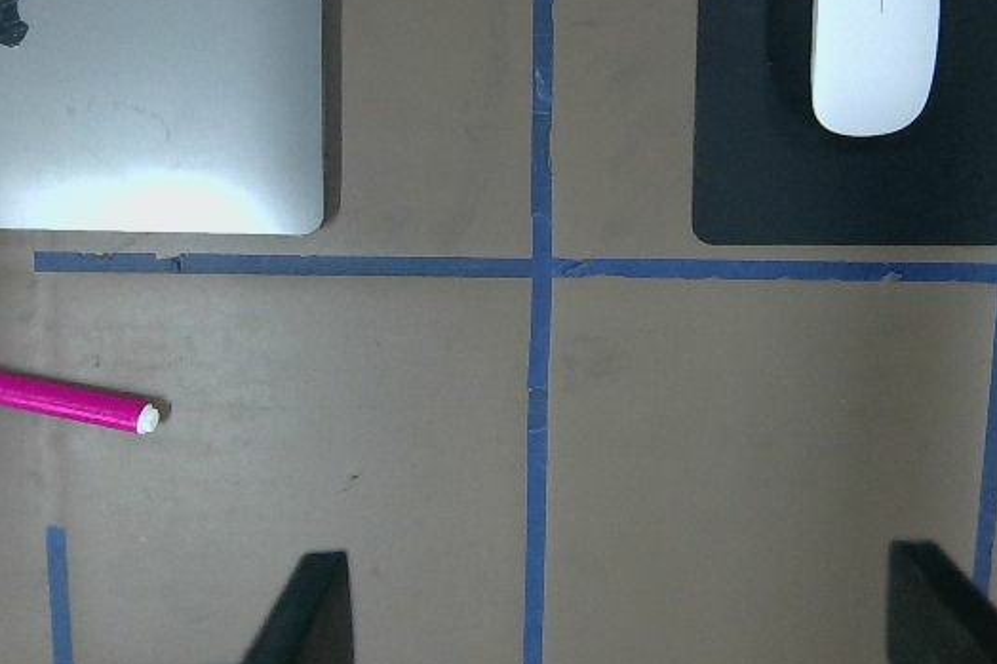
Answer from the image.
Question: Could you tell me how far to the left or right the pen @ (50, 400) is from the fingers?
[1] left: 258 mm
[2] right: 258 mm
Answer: 1

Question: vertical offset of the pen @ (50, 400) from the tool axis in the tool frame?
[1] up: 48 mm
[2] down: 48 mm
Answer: 2

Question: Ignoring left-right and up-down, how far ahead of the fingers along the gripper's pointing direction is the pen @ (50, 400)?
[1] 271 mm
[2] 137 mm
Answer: 1

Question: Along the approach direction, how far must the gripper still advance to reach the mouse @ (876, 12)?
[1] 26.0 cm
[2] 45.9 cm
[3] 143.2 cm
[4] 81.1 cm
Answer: 1

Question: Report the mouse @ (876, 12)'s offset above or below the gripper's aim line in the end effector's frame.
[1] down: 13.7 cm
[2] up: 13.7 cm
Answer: 2

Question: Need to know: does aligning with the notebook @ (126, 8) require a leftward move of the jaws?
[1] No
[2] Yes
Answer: 2

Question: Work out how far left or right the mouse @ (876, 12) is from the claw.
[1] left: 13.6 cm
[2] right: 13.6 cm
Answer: 2

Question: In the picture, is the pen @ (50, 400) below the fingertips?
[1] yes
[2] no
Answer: 2

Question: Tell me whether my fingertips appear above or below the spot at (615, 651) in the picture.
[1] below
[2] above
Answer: 2

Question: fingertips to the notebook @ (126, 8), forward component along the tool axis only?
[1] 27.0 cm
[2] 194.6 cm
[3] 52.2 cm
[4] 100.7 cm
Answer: 1

